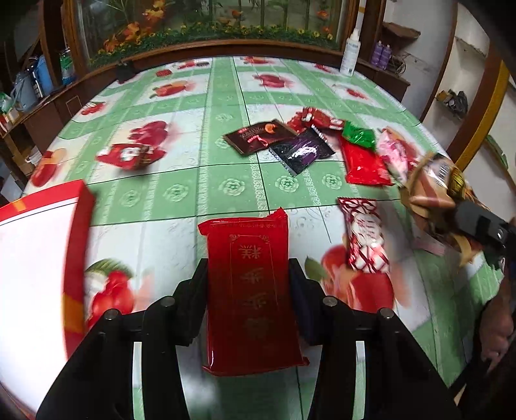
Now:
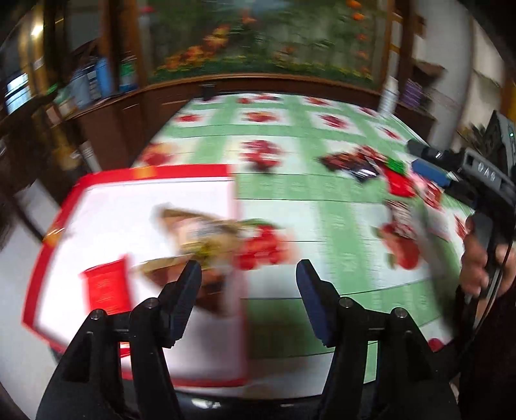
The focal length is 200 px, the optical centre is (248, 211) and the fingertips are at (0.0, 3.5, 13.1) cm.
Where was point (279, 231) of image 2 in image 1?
[129, 280]
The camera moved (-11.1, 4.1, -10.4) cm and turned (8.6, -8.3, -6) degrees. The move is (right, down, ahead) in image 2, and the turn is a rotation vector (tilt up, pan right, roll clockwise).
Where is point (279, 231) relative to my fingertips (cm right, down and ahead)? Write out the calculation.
In image 1: (129, 280)
Lens distortion: too large to triangulate
Depth ≈ 23.3 cm
Right of the camera = (x − centre x) × depth / focal length = (279 − 248) × 23.3 / 200 = 3.6 cm
Down from the camera = (y − centre y) × depth / focal length = (231 − 211) × 23.3 / 200 = 2.3 cm
Offset = (right, down, depth) − fingertips = (3.6, 2.3, 23.3) − (0.0, 3.5, 13.1) = (3.6, -1.2, 10.2) cm
Would the fingertips close on that exact spot? no
